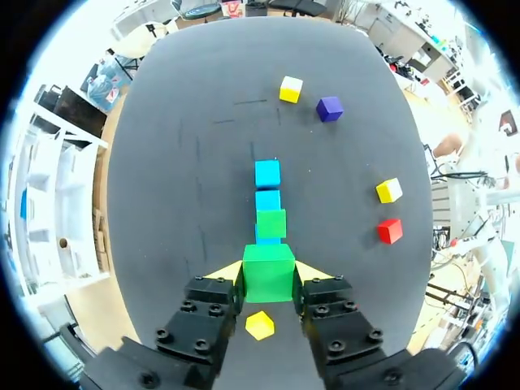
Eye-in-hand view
(1) From the camera's view, does putting your hand on the left side of the red cube near 391,229 and pushing move the red cube near 391,229 toward the green cube near 270,221?
Solution: no
(2) A lid slides in horizontally and hides the yellow cube near 291,85 only after hiding the red cube near 391,229. From which side of the image does it enter: left or right?
Solution: right
